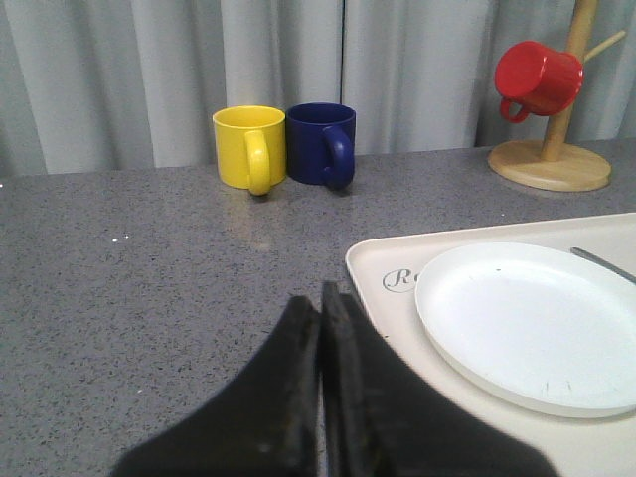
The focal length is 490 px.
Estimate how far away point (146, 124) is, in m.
0.650
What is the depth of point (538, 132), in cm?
72.6
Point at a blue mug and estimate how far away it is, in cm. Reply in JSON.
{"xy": [319, 128], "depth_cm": 57.1}
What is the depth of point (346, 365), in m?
0.088
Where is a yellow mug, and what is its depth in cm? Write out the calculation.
Location: (248, 131)
Edges: (216, 151), (285, 149)
Apparent span = sqrt((285 - 216)^2 + (151 - 149)^2) = 69 px
Actual span ≈ 8.4 cm
Depth = focal length * actual span / apparent span = 490 * 8.4 / 69 = 59.7 cm
